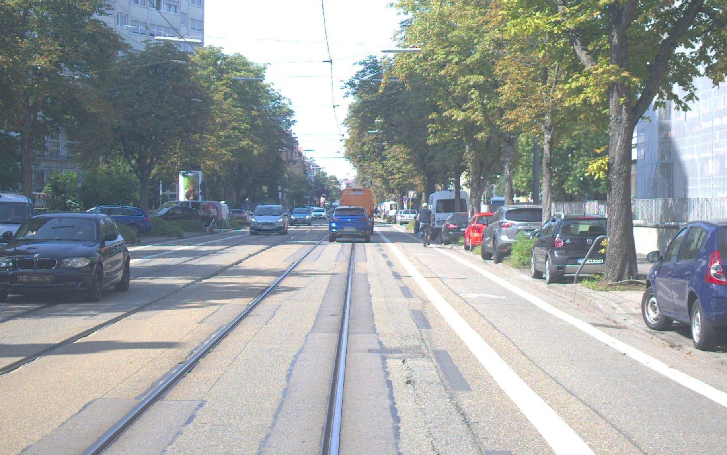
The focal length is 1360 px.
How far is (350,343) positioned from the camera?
15885 millimetres

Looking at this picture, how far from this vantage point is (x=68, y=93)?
5005 centimetres

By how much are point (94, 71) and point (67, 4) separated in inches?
111

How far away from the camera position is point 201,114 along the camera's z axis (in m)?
78.2

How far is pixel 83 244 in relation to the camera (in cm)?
2244

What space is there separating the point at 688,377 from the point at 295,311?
8.10 m

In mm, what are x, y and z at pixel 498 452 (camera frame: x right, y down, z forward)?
(863, 1428, 8725)

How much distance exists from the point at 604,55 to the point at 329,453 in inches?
785

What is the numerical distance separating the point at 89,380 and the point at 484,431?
4169mm

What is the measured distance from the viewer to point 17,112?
141 feet

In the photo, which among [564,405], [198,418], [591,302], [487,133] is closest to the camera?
[198,418]

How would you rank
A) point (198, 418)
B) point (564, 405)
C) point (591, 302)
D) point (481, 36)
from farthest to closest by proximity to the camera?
point (481, 36) → point (591, 302) → point (564, 405) → point (198, 418)

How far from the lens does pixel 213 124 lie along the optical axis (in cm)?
7922

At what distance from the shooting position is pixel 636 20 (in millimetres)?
24022

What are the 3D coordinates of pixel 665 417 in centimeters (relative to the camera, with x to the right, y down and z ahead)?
(234, 146, 1059)

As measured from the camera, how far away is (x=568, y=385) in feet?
40.5

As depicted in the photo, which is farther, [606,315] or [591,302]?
[591,302]

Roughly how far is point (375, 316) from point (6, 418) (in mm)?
10078

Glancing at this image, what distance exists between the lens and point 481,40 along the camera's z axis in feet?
143

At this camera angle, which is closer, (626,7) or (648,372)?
(648,372)

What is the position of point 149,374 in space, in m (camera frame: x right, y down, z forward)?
(-2.00, 1.36, 12.74)

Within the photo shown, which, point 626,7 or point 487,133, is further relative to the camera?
point 487,133

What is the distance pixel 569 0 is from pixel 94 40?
28.9 meters
